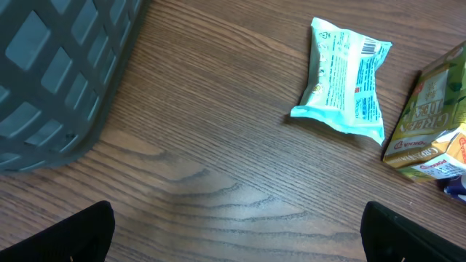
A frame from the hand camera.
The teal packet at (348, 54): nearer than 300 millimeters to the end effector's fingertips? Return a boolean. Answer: True
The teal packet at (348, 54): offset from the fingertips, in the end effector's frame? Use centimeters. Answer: 11.5 centimeters right; 3.8 centimeters up; 17.4 centimeters forward
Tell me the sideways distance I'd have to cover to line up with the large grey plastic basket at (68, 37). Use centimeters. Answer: 8.6 centimeters left
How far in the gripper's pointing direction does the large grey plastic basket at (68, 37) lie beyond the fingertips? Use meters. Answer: Approx. 0.061 meters
